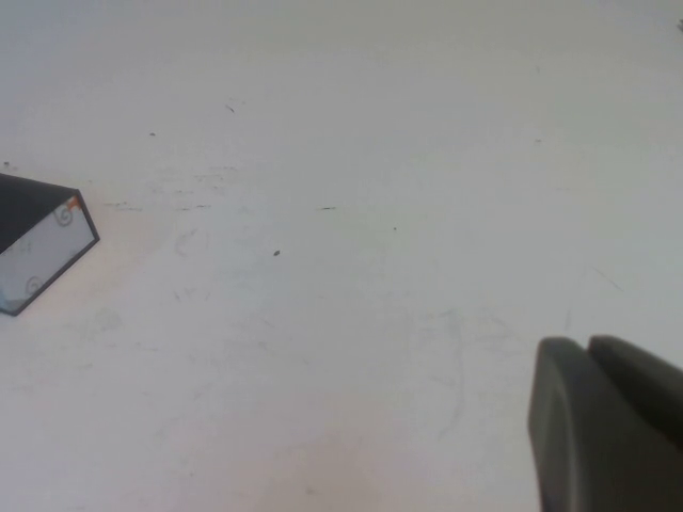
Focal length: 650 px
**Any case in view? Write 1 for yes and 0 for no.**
1

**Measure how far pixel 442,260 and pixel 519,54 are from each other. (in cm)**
25.9 centimeters

